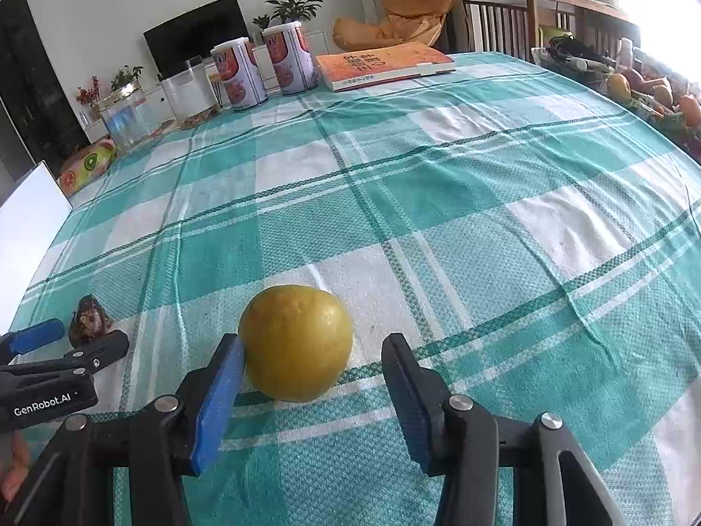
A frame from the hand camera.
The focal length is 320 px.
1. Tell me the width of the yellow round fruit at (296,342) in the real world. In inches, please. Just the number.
1.5
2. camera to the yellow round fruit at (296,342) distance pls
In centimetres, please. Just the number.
10.0
